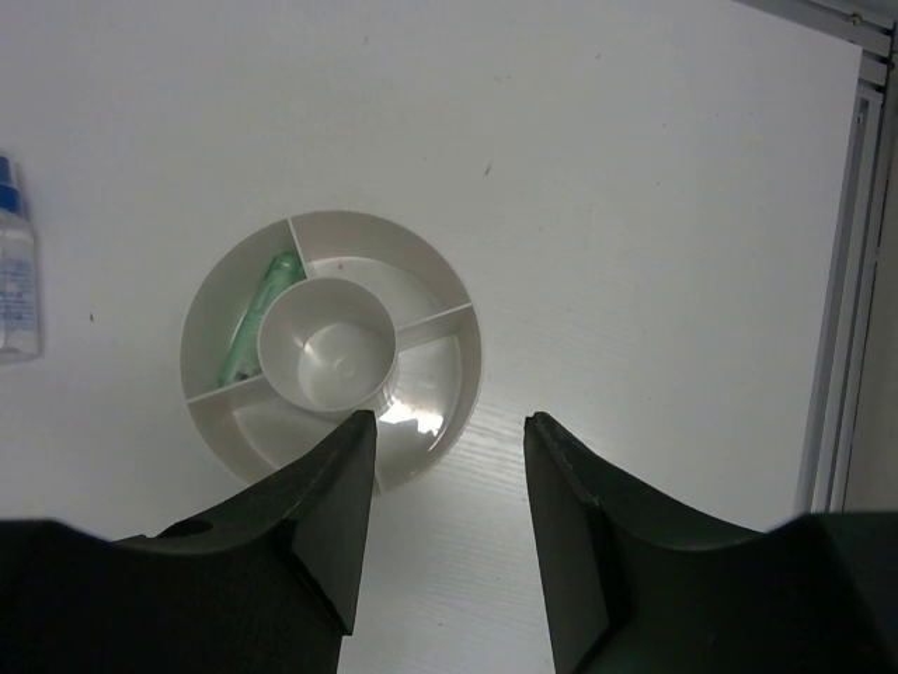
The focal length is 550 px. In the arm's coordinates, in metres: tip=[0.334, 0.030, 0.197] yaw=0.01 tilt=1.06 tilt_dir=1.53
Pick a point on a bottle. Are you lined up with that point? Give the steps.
Bottle: pixel (20, 333)
Going straight down, the gripper lands at: (422, 443)
Offset right in the image ≈ -0.245 m
Offset up in the image ≈ 0.065 m
Image right, in the arm's axes = (cos(yaw), sin(yaw)) = (cos(0.01), sin(0.01)) = (1.000, 0.010)
Image up, in the arm's axes = (-sin(yaw), cos(yaw)) = (-0.010, 1.000)
Move = offset right × image right + offset up × image up = -0.245 × (1.000, 0.010) + 0.065 × (-0.010, 1.000) = (-0.246, 0.063) m
Target = tip + move = (0.334, 0.030) + (-0.246, 0.063) = (0.088, 0.093) m
Length of the move = √((-0.246)² + 0.063²) = 0.254 m
Lined up (within 0.02 m)? 0.254 ≥ 0.02, so no
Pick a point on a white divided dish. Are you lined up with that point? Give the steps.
White divided dish: pixel (379, 330)
Going straight down, the gripper lands at: (422, 443)
Offset right in the image ≈ -0.024 m
Offset up in the image ≈ 0.049 m
Image right, in the arm's axes = (cos(yaw), sin(yaw)) = (cos(0.01), sin(0.01)) = (1.000, 0.010)
Image up, in the arm's axes = (-sin(yaw), cos(yaw)) = (-0.010, 1.000)
Move = offset right × image right + offset up × image up = -0.024 × (1.000, 0.010) + 0.049 × (-0.010, 1.000) = (-0.024, 0.049) m
Target = tip + move = (0.334, 0.030) + (-0.024, 0.049) = (0.310, 0.079) m
Length of the move = √((-0.024)² + 0.049²) = 0.055 m
Lined up (within 0.02 m)? 0.055 ≥ 0.02, so no
